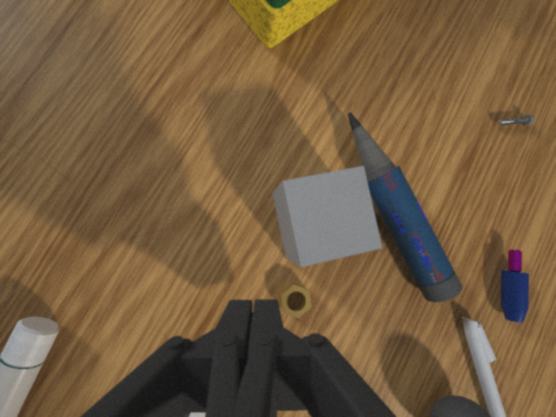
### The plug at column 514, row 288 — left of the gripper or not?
nope

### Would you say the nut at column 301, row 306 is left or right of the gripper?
right

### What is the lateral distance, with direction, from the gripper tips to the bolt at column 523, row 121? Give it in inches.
5.5 in right

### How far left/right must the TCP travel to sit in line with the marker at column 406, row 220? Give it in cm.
6.6 cm right

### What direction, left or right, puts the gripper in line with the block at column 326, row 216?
right

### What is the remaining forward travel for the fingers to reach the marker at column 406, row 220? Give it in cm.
2.3 cm

